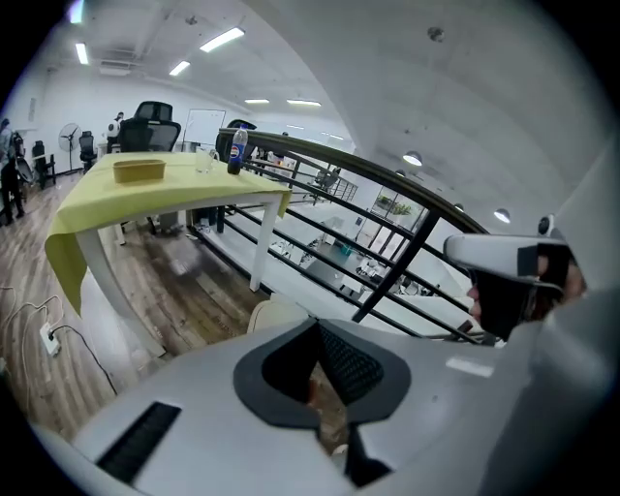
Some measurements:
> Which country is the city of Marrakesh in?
Morocco
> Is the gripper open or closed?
The gripper is open.
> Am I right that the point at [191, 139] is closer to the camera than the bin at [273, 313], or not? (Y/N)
N.
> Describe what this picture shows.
A fisheye view of an office with a wood-look floor shows a table with a yellow-green cloth beside a black railing, with office chairs behind it, a person in a headset at the right, and the gripper in front.
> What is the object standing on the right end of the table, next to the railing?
It is a bottle of dark drink with a blue label.
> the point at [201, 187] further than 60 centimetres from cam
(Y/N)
N.
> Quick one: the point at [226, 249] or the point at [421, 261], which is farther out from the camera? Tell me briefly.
Looks like the point at [421, 261].
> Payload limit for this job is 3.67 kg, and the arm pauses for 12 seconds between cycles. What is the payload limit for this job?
3.67 kg
